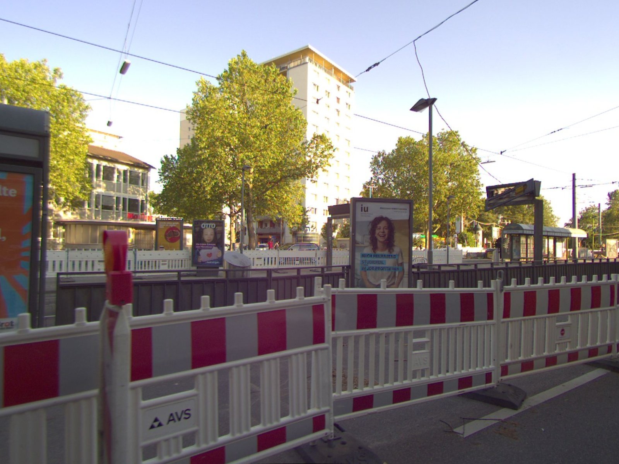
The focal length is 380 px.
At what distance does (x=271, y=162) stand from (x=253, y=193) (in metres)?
5.18

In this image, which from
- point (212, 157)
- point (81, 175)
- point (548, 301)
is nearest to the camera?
point (548, 301)

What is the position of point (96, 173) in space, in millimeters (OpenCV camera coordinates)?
(-27142, -7161, 48505)

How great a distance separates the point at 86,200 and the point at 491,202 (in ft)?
162

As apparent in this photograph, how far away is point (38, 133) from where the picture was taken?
14.1 feet

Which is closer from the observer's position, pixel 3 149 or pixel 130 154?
pixel 3 149

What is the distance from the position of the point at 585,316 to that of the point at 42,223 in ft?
20.8

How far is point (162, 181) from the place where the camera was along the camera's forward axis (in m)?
45.2

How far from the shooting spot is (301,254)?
19.2 metres

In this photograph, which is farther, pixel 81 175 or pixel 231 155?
pixel 81 175

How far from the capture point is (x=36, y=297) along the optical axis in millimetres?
4225

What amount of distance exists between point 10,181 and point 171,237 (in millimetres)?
16999

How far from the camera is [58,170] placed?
3347 centimetres

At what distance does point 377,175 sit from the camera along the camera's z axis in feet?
200

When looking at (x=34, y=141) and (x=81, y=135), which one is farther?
(x=81, y=135)

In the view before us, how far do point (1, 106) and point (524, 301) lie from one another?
619 centimetres

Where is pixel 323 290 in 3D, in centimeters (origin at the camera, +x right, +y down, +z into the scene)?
(27, 107, 724)

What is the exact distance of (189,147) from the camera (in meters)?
43.6

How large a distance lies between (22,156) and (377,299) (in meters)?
6.22

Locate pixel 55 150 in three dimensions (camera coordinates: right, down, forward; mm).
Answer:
(-21463, -6561, 32047)

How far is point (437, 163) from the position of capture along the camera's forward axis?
50481 millimetres

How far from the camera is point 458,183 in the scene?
167 feet

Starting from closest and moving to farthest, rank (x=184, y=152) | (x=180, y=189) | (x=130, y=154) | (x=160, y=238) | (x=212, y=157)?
(x=160, y=238) < (x=212, y=157) < (x=184, y=152) < (x=180, y=189) < (x=130, y=154)
